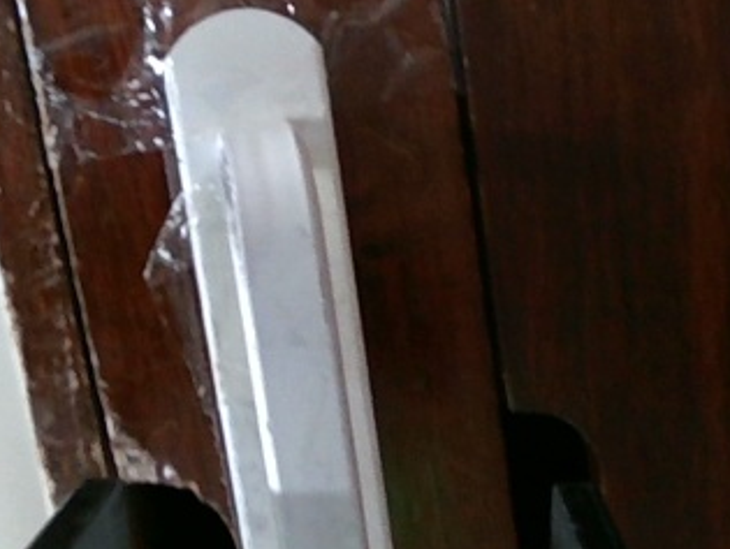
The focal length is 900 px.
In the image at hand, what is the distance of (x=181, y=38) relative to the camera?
0.551 ft

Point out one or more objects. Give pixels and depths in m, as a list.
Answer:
- white handle [283,376]: 0.151 m

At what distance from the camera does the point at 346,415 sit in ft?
0.512

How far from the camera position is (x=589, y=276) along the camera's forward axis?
0.193m

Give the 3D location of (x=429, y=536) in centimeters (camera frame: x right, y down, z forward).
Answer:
(1.4, 5.7, 20.3)

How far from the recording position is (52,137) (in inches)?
6.68

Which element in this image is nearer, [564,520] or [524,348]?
[564,520]

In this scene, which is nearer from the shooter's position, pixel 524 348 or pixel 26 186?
pixel 26 186

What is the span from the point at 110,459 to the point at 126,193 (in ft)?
0.186

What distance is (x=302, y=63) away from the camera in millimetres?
169

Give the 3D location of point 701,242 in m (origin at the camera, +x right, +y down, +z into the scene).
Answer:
(0.074, -0.007, 0.196)

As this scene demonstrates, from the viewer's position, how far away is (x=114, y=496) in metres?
0.151

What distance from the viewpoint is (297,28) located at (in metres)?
0.168

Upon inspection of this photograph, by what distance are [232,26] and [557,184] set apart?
0.243ft

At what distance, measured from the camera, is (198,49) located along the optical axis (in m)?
0.166

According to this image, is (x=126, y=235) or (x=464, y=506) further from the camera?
(x=464, y=506)

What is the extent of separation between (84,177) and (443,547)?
0.110m

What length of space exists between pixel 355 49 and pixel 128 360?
0.076 metres
